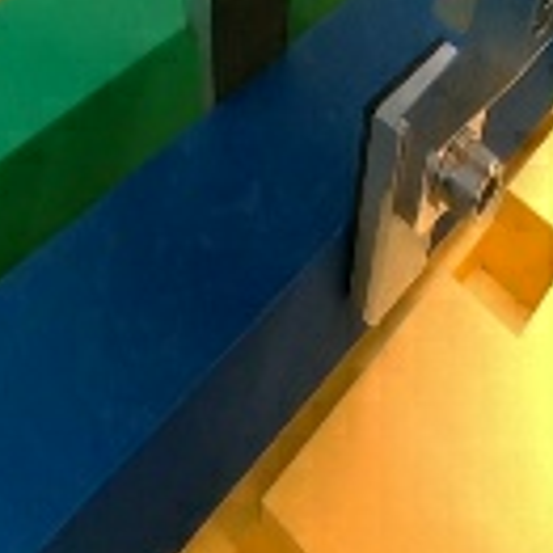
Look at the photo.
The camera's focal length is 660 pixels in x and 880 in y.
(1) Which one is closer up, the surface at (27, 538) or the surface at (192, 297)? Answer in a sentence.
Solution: Of the surface at (27, 538) and the surface at (192, 297), the lower depth value goes to the surface at (27, 538).
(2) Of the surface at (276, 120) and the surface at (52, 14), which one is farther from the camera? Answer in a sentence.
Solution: Between the surface at (276, 120) and the surface at (52, 14), the one that lies farther from the camera is the surface at (52, 14).
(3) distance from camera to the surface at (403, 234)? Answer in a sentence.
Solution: The surface at (403, 234) has a depth from the camera of 4.7 inches.
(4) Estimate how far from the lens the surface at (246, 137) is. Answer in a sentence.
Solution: From the viewpoint of this photo, the surface at (246, 137) is 5.4 inches away.
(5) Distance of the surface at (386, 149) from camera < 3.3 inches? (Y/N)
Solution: N
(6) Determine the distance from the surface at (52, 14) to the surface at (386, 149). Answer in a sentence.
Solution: From the surface at (52, 14) to the surface at (386, 149) it is 3.9 inches.
